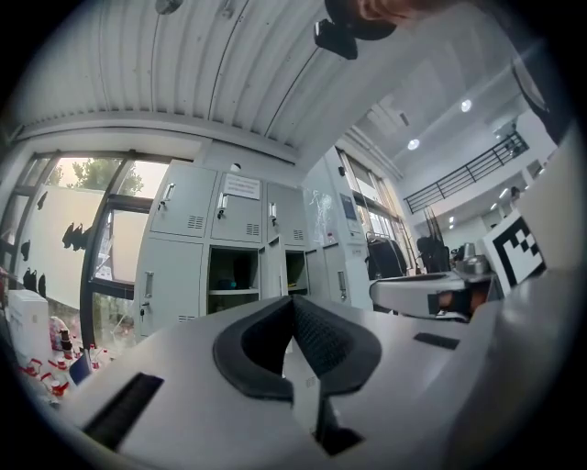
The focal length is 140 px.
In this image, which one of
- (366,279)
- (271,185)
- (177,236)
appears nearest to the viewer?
(177,236)

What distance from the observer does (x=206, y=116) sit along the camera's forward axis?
1.131 metres

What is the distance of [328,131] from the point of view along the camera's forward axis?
132.0 cm

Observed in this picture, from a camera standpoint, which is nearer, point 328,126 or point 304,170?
point 328,126

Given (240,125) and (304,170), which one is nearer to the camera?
(240,125)

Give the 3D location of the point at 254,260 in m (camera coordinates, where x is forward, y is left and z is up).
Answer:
(0.814, 0.233, -0.171)

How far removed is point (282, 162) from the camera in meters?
1.721

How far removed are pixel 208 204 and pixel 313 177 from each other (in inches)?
64.20

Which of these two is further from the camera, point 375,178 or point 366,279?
point 375,178

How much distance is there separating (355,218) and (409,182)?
5218mm

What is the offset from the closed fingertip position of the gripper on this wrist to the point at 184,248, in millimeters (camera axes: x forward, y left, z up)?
(413, 488, -19)

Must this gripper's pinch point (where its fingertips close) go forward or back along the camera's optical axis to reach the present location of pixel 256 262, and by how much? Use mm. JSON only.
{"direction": "forward", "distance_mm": 671}

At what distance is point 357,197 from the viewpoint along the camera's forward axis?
119.76 inches

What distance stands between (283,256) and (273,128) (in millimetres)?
1700

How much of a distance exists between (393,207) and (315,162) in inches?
189.03

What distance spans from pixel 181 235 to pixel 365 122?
5.106m

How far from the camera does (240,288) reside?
779 millimetres

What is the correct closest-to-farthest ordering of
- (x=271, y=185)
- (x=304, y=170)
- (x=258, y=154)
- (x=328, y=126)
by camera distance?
(x=271, y=185), (x=328, y=126), (x=258, y=154), (x=304, y=170)

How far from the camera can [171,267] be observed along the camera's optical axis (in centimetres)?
46.5

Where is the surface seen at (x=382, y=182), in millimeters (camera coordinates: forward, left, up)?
(5115, -3783, 2121)

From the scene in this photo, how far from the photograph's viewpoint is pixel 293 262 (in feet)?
3.305

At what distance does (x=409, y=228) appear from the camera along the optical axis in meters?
4.419

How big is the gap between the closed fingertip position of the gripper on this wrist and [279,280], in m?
0.393

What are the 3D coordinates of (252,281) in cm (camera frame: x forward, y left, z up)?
(79.5, 24.4, -29.9)

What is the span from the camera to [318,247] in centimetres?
77.3

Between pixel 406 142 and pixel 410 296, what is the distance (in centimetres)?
660.2

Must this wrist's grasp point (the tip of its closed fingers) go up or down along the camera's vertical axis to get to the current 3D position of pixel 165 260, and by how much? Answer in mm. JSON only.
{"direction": "down", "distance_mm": 67}
